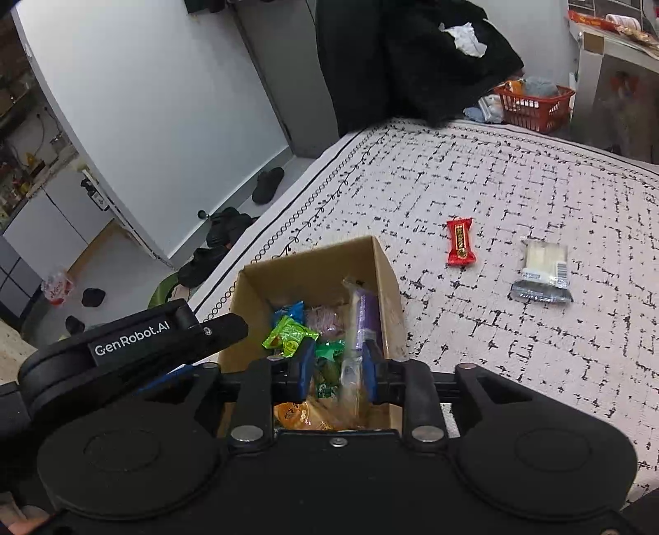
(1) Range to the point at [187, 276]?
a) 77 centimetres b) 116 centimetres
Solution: b) 116 centimetres
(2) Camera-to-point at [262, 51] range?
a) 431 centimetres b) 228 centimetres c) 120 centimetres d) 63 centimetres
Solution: c) 120 centimetres
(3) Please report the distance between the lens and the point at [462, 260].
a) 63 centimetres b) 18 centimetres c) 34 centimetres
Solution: c) 34 centimetres
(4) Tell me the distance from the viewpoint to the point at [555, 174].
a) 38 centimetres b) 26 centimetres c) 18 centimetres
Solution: a) 38 centimetres
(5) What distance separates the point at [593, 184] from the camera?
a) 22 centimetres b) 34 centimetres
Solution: b) 34 centimetres
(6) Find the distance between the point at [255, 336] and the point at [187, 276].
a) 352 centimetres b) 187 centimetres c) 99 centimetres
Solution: c) 99 centimetres
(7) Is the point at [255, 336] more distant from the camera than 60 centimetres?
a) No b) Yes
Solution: a) No
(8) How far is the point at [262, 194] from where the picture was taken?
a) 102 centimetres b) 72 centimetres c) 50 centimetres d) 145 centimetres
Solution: d) 145 centimetres
